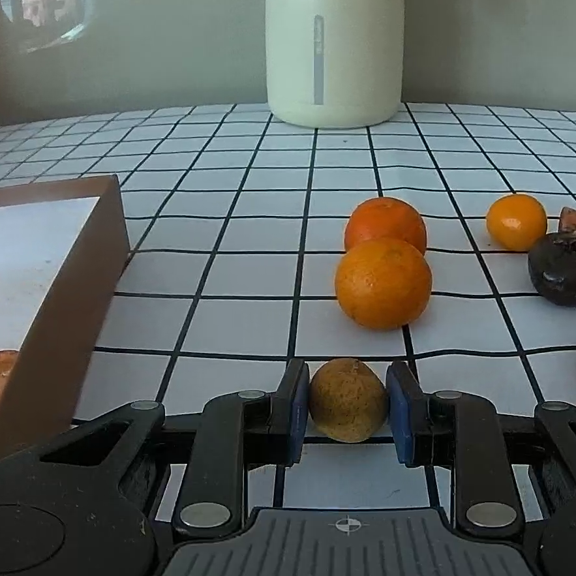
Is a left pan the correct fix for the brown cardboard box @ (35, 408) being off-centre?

yes

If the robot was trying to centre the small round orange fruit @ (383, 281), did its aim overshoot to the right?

no

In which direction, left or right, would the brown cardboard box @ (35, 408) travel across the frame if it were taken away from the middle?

left

